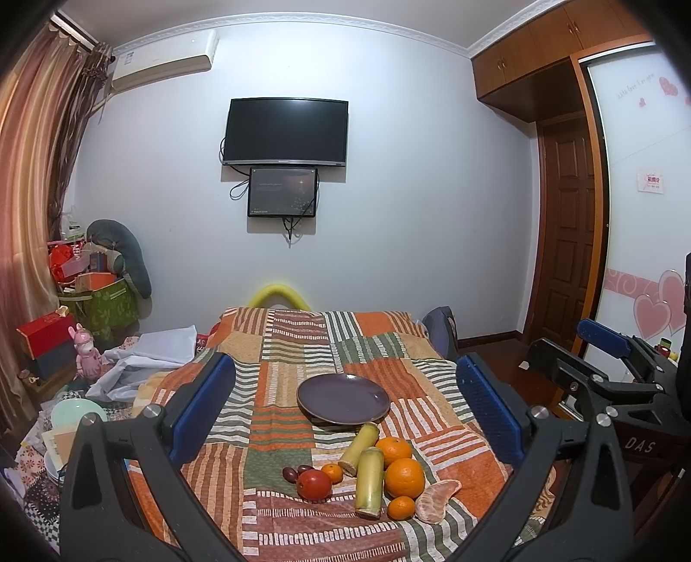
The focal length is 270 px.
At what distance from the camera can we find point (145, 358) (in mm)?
652

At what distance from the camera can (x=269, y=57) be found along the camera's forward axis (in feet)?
4.105

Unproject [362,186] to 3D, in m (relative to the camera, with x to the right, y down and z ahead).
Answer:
(0.102, -0.568, 1.573)

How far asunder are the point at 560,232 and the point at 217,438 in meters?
2.399

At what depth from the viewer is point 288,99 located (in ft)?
4.258

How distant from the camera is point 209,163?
1.350 m

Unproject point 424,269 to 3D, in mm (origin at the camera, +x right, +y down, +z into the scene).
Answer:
(537, -68, 1771)

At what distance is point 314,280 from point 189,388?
5.136 ft

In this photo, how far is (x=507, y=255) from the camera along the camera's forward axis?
1909 millimetres

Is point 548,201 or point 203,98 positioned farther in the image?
point 548,201

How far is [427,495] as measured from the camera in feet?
0.862

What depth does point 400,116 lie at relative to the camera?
1.516m

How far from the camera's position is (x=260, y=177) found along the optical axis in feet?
4.481

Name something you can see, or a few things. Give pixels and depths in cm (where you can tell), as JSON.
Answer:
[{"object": "cloth-covered table", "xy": [281, 346], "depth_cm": 72.4}, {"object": "empty dark purple plate", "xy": [343, 398], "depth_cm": 52.9}, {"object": "mint bowl", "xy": [78, 413]}, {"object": "red tomato", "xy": [314, 484], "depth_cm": 27.1}, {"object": "peeled pomelo segment", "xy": [437, 500]}, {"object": "TV", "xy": [285, 132], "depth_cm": 134.1}]

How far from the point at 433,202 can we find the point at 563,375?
5.747 ft

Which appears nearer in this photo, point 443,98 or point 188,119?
point 188,119

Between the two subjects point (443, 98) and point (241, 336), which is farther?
point (443, 98)

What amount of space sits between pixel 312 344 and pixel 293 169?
1.041 m
